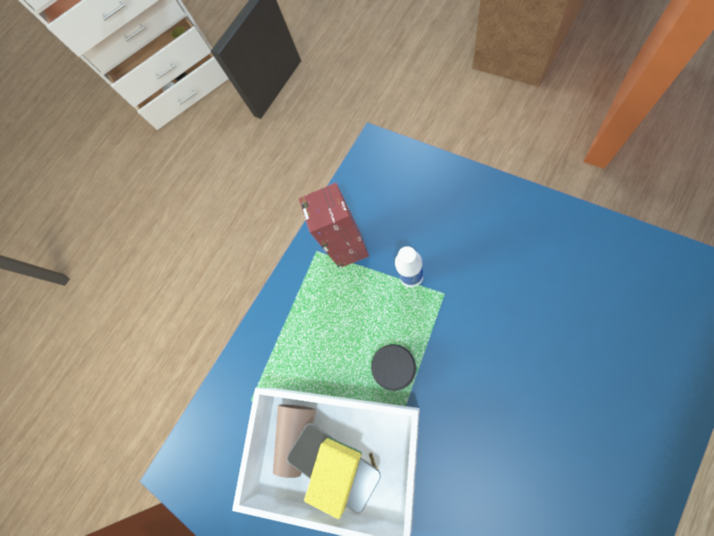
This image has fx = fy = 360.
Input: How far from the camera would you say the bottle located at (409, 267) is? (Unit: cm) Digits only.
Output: 65.3
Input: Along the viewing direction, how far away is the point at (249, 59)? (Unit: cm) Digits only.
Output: 167.9
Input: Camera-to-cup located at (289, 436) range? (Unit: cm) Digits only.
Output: 64.3
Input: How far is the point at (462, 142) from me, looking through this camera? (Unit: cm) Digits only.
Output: 163.4
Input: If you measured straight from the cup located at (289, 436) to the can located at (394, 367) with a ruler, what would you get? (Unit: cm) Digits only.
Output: 22.2
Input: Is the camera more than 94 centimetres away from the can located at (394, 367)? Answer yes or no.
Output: No.
